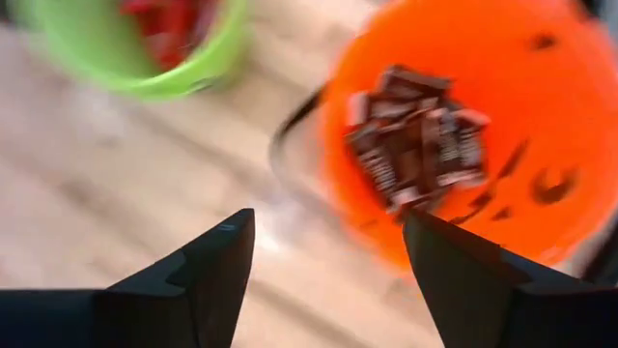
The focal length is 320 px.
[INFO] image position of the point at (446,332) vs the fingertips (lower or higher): Lower.
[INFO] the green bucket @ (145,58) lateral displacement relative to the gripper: 6.6 inches to the left.
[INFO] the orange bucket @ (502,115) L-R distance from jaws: 6.1 inches to the right.
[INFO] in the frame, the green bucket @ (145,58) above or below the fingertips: Above.
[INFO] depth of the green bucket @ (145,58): 11.8 inches.
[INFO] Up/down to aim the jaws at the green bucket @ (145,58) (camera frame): Up.
